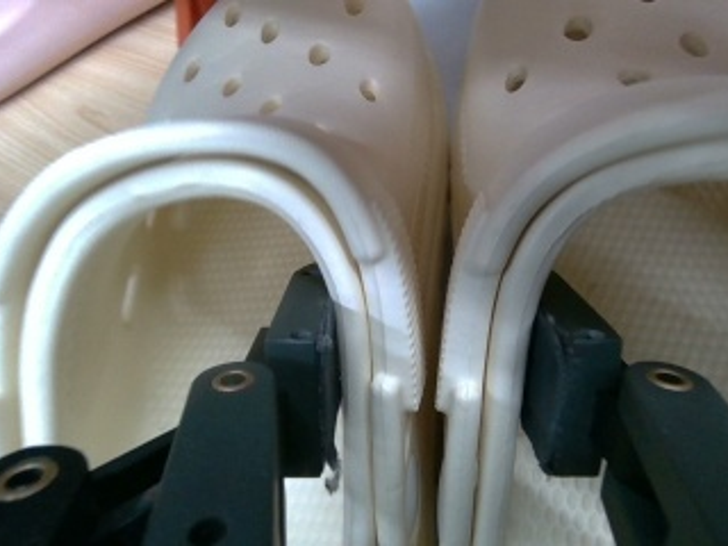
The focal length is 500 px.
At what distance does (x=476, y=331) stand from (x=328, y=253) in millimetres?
27

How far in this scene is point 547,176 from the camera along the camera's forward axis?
6.8 cm

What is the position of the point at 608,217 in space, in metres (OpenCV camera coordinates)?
(0.071, -0.016, 0.141)

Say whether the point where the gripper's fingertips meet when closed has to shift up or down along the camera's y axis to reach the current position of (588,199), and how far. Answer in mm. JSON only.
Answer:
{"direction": "up", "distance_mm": 17}

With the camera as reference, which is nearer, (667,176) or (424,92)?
(667,176)

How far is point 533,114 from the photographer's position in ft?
0.31

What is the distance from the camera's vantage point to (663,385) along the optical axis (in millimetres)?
67

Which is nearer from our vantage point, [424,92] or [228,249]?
[424,92]

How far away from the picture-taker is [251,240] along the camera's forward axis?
170 millimetres

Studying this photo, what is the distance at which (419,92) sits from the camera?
127mm

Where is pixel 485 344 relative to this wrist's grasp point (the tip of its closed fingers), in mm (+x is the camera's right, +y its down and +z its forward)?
(7, 5, -33)

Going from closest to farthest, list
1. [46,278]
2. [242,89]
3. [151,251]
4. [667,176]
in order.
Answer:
[667,176] < [46,278] < [242,89] < [151,251]

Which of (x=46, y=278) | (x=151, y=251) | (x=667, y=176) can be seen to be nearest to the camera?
(x=667, y=176)

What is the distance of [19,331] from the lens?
92 mm

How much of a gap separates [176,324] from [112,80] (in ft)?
0.61

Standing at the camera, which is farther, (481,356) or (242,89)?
(242,89)

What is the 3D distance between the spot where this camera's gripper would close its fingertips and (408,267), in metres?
0.03

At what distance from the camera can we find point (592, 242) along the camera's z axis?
139 millimetres

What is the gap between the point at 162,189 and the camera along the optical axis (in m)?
0.08

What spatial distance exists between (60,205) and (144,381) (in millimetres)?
80

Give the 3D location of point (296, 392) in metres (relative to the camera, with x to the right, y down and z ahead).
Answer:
(-0.010, 0.018, 0.075)

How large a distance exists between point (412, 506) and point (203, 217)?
0.12 metres

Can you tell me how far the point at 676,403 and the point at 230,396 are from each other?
2.29 inches

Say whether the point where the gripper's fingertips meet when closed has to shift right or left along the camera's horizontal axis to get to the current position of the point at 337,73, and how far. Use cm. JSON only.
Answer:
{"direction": "left", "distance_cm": 1.9}

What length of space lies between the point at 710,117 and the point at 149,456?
85 millimetres

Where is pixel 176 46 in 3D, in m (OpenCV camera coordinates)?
(-0.106, -0.129, 0.283)

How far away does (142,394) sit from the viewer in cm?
14.7
